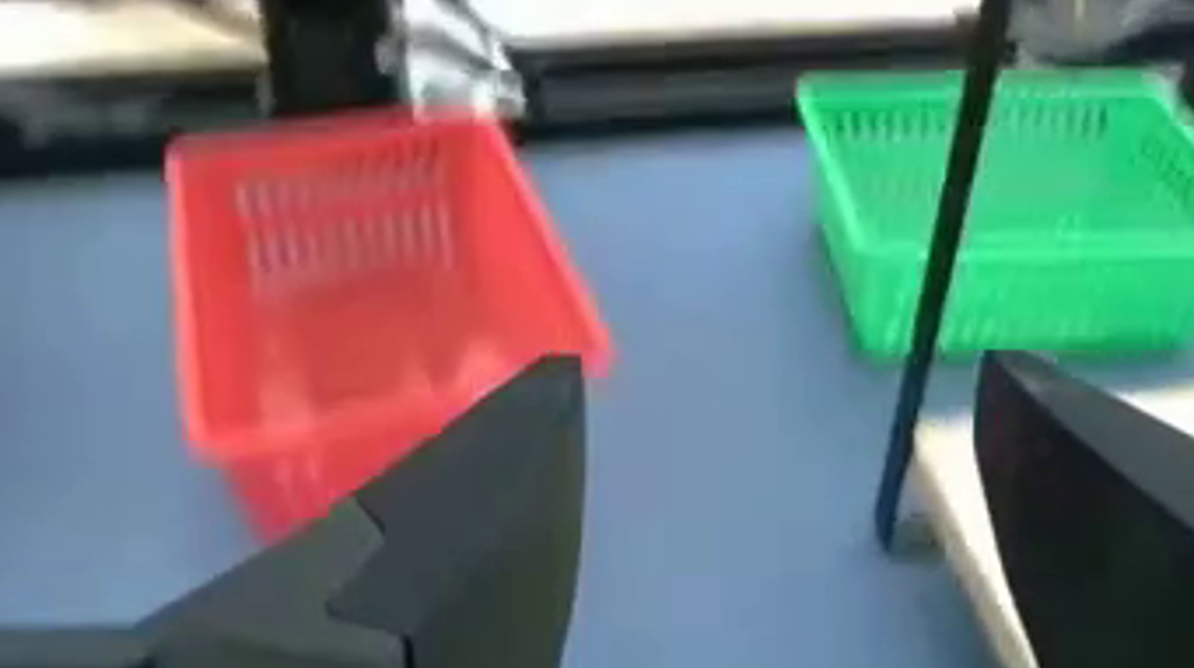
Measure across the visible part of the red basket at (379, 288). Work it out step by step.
True size ~ 12.3 cm
Opposite edges: (178, 364), (531, 185)
Apparent size = sqrt((531 - 178)**2 + (364 - 185)**2) = 396 px
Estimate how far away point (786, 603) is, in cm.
31.8
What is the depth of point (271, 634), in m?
0.06
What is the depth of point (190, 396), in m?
0.29
